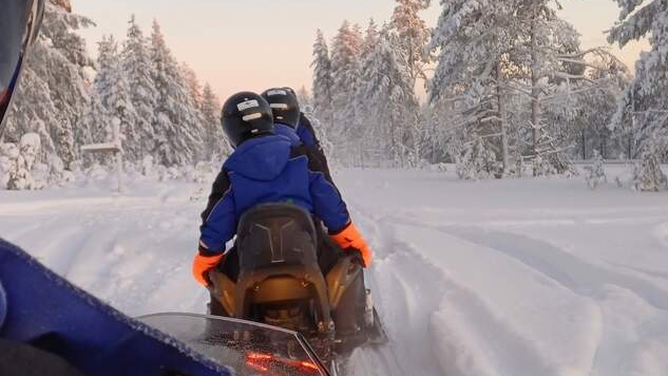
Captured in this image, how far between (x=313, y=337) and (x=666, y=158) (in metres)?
12.7

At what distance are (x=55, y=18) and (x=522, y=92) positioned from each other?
17.0 metres

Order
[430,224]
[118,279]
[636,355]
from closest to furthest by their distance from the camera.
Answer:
[636,355], [118,279], [430,224]

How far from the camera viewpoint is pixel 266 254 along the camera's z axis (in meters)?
3.14

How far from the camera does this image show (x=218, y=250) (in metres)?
3.68

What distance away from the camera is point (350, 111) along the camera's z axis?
1932 inches

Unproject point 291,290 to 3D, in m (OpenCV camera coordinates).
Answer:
(-0.23, 0.57, 3.22)

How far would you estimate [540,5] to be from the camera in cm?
1888

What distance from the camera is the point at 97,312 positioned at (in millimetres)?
771

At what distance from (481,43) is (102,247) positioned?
1500cm

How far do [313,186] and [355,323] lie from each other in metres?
0.91

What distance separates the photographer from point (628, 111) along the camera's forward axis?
13.8 meters

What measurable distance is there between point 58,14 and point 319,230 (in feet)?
70.6

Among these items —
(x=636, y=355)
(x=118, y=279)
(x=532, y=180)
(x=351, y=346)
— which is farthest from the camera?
(x=532, y=180)

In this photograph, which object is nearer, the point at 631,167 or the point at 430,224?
the point at 430,224

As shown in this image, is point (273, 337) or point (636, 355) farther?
point (636, 355)

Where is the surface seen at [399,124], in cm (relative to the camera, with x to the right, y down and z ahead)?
(481, -468, 4194)

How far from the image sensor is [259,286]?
3170mm

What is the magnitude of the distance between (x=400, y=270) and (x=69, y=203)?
11358 millimetres

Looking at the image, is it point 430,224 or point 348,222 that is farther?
point 430,224

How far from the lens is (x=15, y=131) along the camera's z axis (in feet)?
69.6

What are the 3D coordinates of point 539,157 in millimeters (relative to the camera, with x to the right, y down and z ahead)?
(7139, -1043, 19610)

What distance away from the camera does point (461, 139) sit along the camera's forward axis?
21.6 m
